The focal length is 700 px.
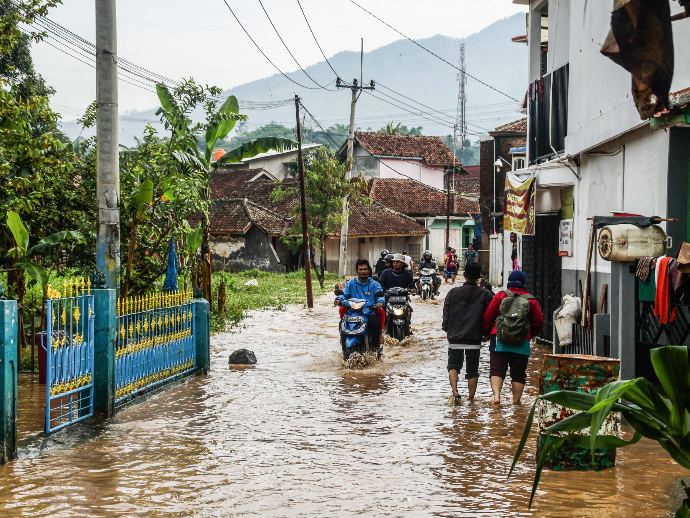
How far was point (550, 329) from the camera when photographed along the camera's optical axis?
13.9 meters

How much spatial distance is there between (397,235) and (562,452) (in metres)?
38.0

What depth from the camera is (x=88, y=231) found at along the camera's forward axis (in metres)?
11.5

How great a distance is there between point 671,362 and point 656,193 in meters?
6.13

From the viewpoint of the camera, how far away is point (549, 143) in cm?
1333

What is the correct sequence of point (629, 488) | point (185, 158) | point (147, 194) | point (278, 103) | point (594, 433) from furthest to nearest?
point (278, 103)
point (185, 158)
point (147, 194)
point (629, 488)
point (594, 433)

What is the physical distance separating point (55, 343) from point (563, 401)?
212 inches

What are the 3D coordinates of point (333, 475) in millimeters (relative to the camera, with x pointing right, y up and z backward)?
(-94, -1833, -5967)

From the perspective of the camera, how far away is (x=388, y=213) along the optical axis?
147 feet

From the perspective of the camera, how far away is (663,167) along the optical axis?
8.46 metres

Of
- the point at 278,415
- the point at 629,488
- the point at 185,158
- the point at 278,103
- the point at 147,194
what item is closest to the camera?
the point at 629,488

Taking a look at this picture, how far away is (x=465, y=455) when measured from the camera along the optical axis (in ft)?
21.9

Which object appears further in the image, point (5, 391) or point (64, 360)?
point (64, 360)

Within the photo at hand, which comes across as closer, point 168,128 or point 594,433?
point 594,433

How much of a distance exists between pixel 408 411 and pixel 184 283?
7365 mm

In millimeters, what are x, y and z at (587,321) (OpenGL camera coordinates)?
(3573, -919, -10298)

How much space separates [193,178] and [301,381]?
4.98 m

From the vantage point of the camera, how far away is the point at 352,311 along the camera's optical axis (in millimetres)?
11101

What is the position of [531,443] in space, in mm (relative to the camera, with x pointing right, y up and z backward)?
(1891, -1871, -7097)

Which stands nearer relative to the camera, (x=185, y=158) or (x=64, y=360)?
(x=64, y=360)

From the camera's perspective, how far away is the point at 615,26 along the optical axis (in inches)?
165

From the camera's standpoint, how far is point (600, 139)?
10.1m

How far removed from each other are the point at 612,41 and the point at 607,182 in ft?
21.6
